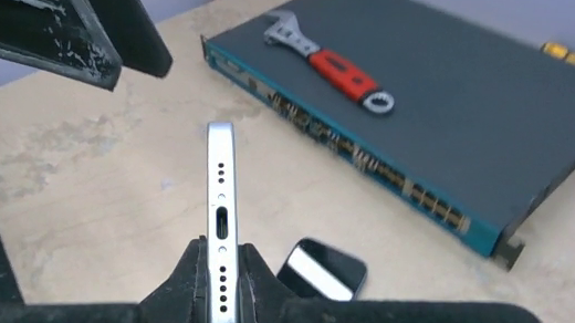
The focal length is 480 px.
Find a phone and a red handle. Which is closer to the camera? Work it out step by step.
Phone: at (322, 272), depth ≈ 43.9 cm
Red handle: at (348, 79), depth ≈ 56.5 cm
Compare the depths: 43.9 < 56.5
Closer: phone
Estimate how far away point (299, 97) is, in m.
0.571
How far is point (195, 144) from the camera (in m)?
0.593
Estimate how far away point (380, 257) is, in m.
0.454
